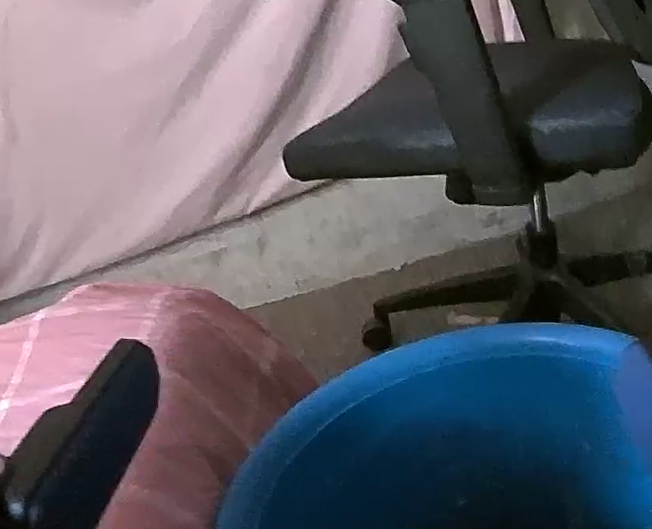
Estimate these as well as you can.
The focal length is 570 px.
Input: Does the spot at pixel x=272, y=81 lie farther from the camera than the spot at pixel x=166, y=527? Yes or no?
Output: yes
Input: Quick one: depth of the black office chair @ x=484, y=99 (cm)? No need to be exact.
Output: Roughly 47 cm.
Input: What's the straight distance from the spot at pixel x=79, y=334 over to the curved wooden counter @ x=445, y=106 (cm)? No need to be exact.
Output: I can't answer that: there isn't a curved wooden counter in the photo.
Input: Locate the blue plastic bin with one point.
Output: x=298, y=480
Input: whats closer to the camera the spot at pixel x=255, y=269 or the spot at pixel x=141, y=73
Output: The closer one is the spot at pixel x=141, y=73.
